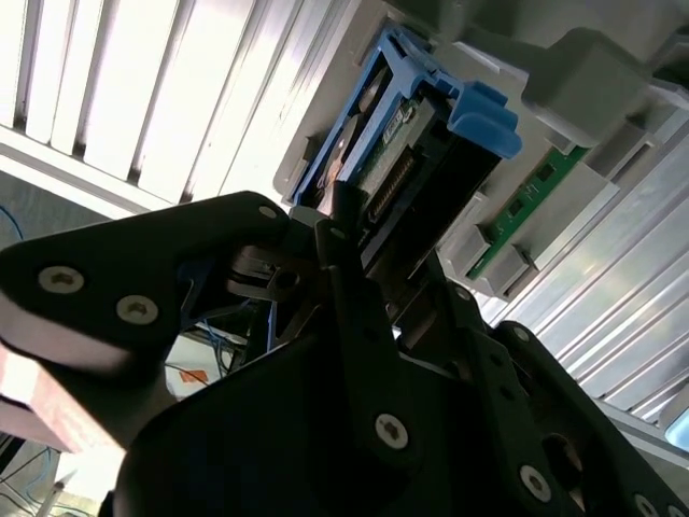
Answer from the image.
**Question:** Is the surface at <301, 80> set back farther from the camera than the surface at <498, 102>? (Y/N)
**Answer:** Y

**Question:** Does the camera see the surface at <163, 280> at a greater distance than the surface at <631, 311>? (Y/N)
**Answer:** N

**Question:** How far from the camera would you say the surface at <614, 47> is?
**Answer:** 129 millimetres

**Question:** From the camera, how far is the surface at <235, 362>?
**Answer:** 1261 millimetres

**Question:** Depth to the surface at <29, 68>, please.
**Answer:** 274 millimetres

